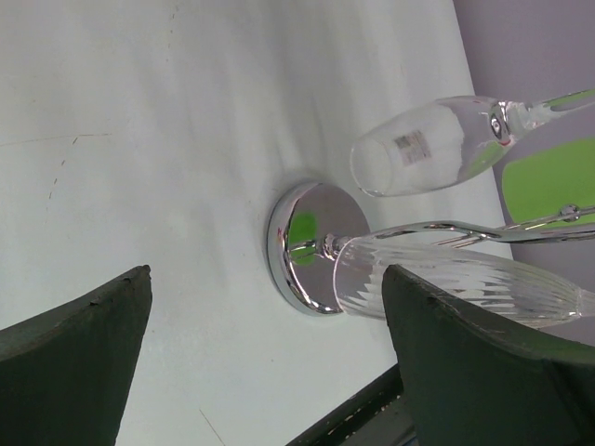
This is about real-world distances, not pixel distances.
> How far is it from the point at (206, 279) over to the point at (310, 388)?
6.5 inches.
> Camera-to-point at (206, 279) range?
13.6 inches.
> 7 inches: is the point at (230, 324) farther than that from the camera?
Yep.
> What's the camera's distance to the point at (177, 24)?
14.2 inches.
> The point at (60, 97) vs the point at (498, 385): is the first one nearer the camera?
Nope.
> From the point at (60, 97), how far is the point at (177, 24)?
5.3 inches.
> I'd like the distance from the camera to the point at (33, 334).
3.1 inches.
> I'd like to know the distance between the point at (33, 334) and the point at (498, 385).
3.6 inches.
